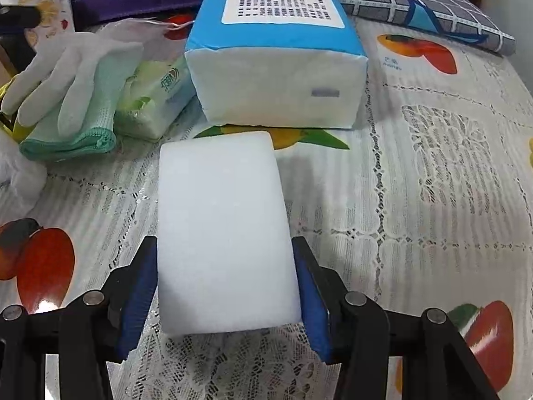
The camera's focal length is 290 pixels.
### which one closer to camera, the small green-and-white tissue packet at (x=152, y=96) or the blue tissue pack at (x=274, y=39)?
The blue tissue pack

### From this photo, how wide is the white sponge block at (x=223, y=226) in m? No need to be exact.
~0.05 m

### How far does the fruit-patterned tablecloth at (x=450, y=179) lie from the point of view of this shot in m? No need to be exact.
~0.13 m

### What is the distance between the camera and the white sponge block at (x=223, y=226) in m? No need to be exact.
~0.11 m

